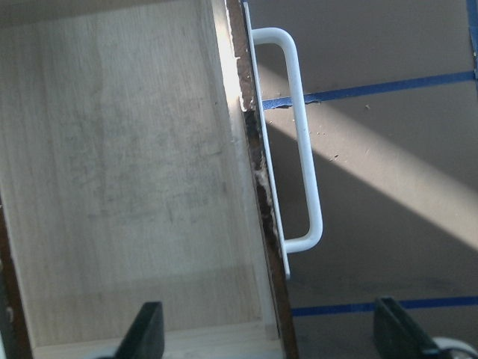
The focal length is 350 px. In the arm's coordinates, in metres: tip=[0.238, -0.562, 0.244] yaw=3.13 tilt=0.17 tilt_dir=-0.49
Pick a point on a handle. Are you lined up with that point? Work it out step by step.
Handle: pixel (306, 149)
Where the gripper would land: (275, 268)
Gap right in the picture ≈ 0.022 m
Gap up in the picture ≈ 0.079 m
Picture right, in the arm's axes = (cos(yaw), sin(yaw)) = (cos(3.13), sin(3.13)) = (-1.000, 0.012)
Picture up, in the arm's axes = (-sin(yaw), cos(yaw)) = (-0.012, -1.000)
Move = gap right × picture right + gap up × picture up = 0.022 × (-1.000, 0.012) + 0.079 × (-0.012, -1.000) = (-0.023, -0.079) m
Goal = tip + move = (0.238, -0.562) + (-0.023, -0.079) = (0.215, -0.641) m
Distance to move = √((-0.023)² + (-0.079)²) = 0.082 m
Lined up (within 0.02 m)? 0.082 ≥ 0.02, so no
